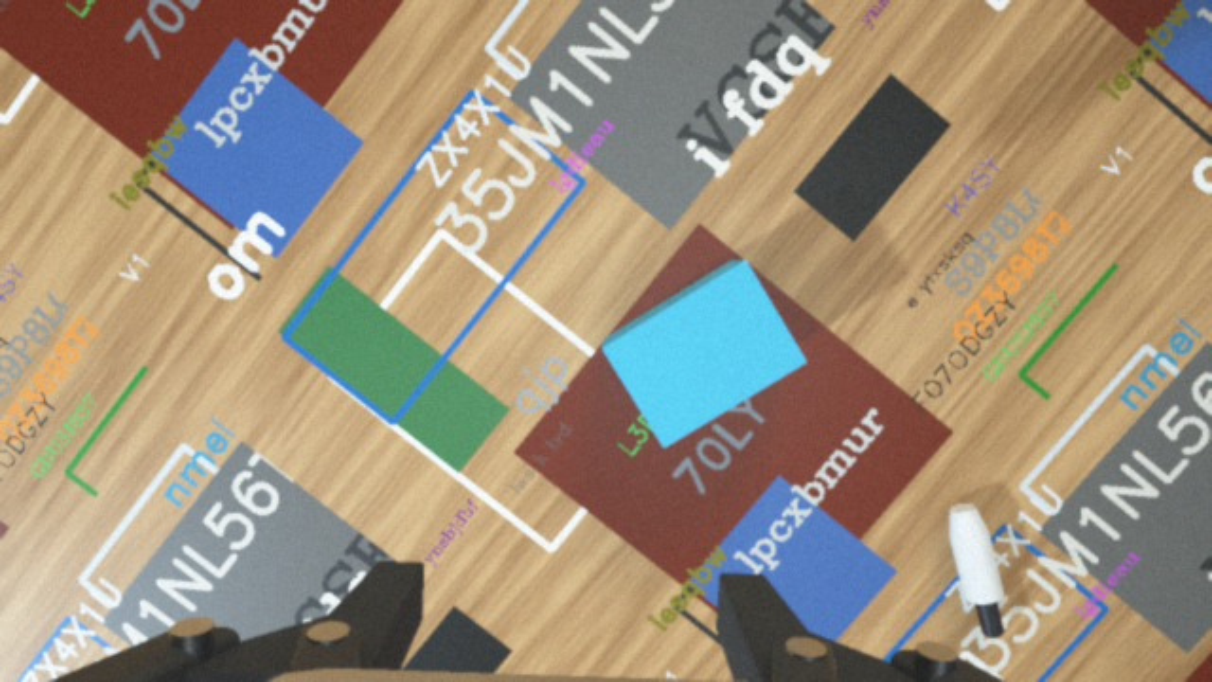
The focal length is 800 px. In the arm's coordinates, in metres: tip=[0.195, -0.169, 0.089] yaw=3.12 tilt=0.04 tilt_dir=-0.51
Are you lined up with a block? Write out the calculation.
Block: pixel (703, 351)
Spot straight below the gripper: (591, 452)
Error right in the picture ~ 0.025 m
Error up in the picture ~ 0.031 m
Picture right, in the arm's axes = (cos(yaw), sin(yaw)) = (cos(3.12), sin(3.12)) = (-1.000, 0.022)
Picture up, in the arm's axes = (-sin(yaw), cos(yaw)) = (-0.022, -1.000)
Move = error right * picture right + error up * picture up = 0.025 * (-1.000, 0.022) + 0.031 * (-0.022, -1.000) = (-0.026, -0.030) m
Goal = tip + move = (0.195, -0.169) + (-0.026, -0.030) = (0.169, -0.199) m
Distance to move = sqrt((-0.026)**2 + (-0.030)**2) = 0.040 m
Lined up (within 0.02 m)? 0.040 >= 0.02, so no
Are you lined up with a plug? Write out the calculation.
Plug: pixel (976, 567)
Spot straight below the gripper: (591, 452)
Error right in the picture ~ 0.098 m
Error up in the picture ~ -0.022 m
Picture right, in the arm's axes = (cos(yaw), sin(yaw)) = (cos(3.12), sin(3.12)) = (-1.000, 0.022)
Picture up, in the arm's axes = (-sin(yaw), cos(yaw)) = (-0.022, -1.000)
Move = error right * picture right + error up * picture up = 0.098 * (-1.000, 0.022) + (-0.022) * (-0.022, -1.000) = (-0.098, 0.024) m
Goal = tip + move = (0.195, -0.169) + (-0.098, 0.024) = (0.097, -0.145) m
Distance to move = sqrt((-0.098)**2 + 0.024**2) = 0.101 m
Lined up (within 0.02 m)? 0.101 >= 0.02, so no
